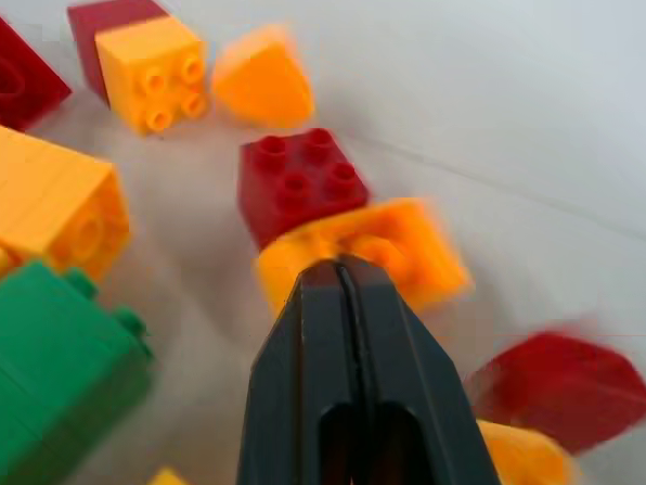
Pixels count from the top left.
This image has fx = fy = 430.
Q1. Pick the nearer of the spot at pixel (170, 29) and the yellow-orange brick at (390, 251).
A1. the yellow-orange brick at (390, 251)

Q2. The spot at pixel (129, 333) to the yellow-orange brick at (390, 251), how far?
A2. approx. 6.5 centimeters

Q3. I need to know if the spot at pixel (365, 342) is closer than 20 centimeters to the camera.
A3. yes

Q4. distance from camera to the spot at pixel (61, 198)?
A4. approx. 9.6 centimeters

